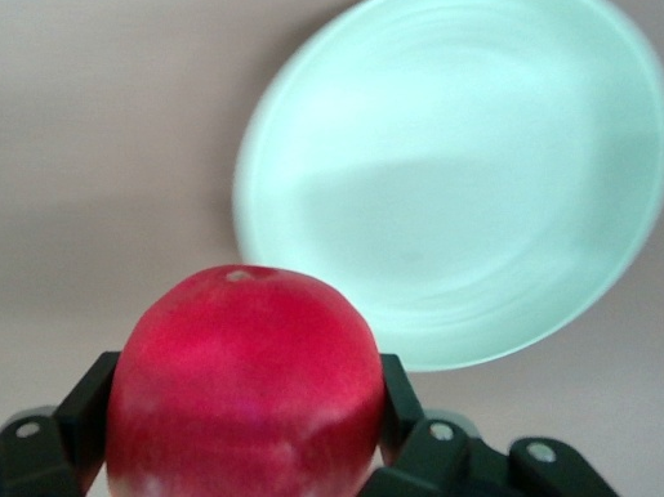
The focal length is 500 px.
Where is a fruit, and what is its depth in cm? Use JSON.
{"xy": [248, 386], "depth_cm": 11.0}
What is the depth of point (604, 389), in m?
0.345
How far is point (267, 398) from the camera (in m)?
0.110
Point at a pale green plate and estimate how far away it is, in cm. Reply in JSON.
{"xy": [457, 159], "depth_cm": 27.4}
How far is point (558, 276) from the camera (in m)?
0.295
